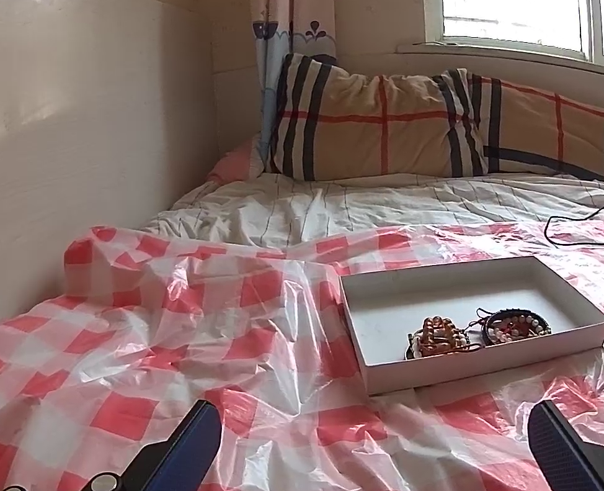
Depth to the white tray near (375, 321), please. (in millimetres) about 435 millimeters
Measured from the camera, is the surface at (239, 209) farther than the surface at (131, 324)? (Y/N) Y
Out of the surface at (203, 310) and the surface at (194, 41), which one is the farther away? the surface at (194, 41)
